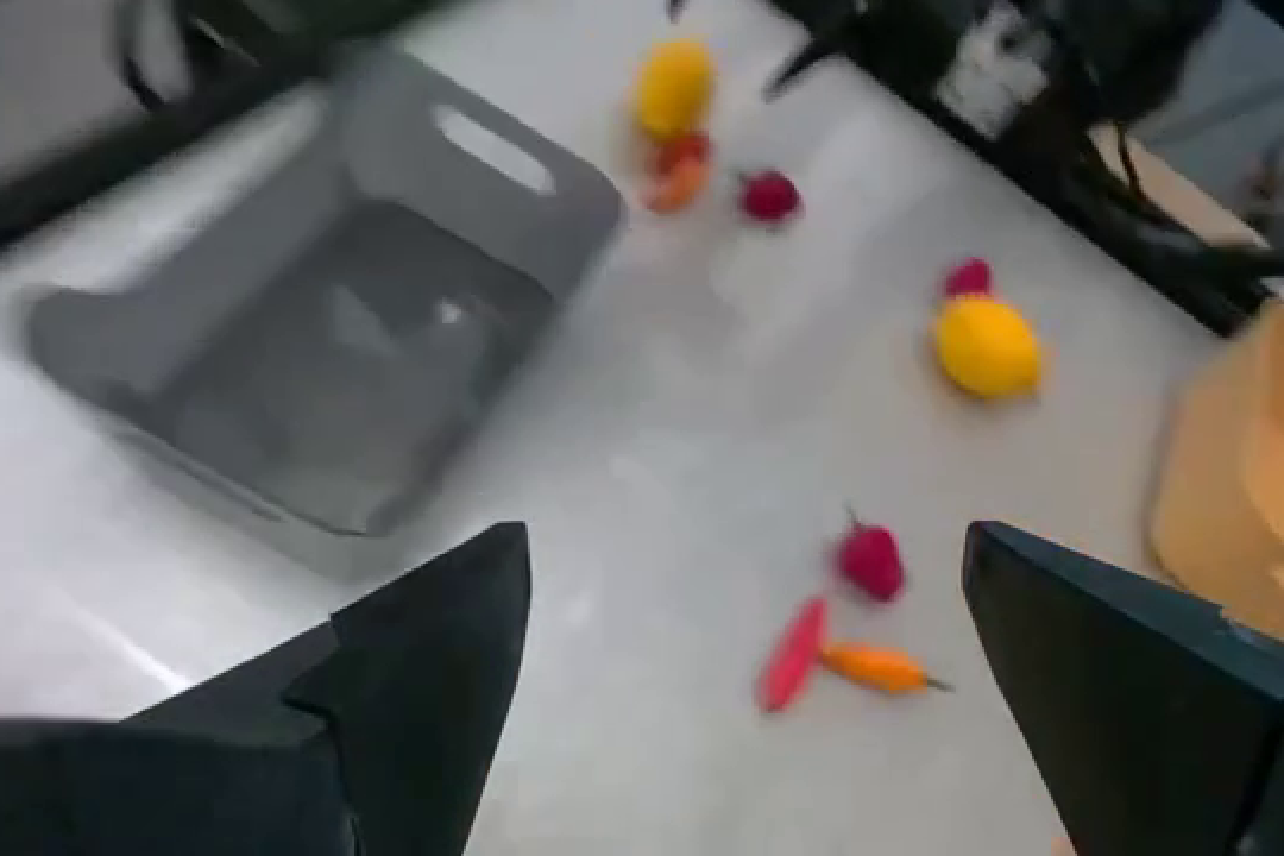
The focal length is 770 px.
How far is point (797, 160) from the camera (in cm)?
52.1
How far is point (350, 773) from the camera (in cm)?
6.1
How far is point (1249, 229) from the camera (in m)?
0.674
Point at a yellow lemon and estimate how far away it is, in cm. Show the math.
Location: (985, 336)
Endpoints: (935, 345), (1037, 345)
Apparent span = 1037 − 935 = 102 px
True span ≈ 5.7 cm
Distance = focal length × true span / apparent span = 770 × 5.7 / 102 = 43.0 cm
